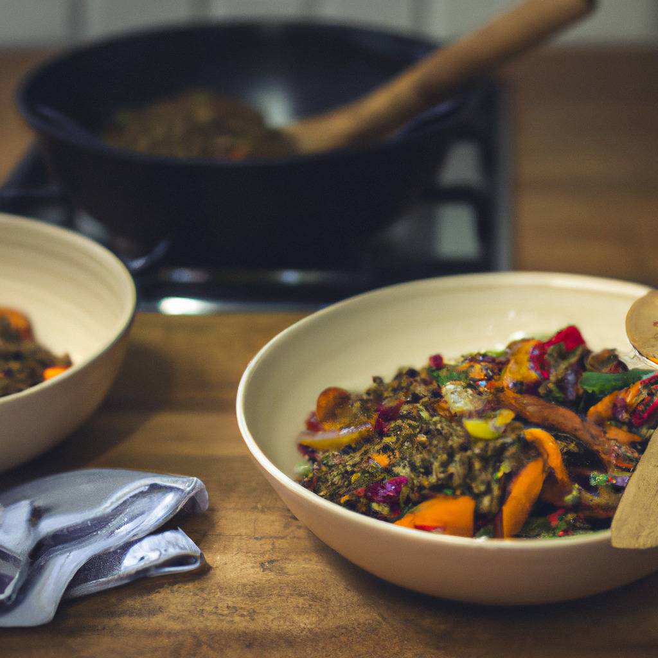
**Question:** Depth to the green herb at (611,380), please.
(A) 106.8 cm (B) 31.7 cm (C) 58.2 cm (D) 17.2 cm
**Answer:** (C)

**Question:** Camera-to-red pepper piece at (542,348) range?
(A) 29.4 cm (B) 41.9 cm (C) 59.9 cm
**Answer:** (C)

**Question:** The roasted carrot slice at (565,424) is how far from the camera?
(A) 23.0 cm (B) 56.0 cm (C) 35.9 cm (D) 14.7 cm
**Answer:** (B)

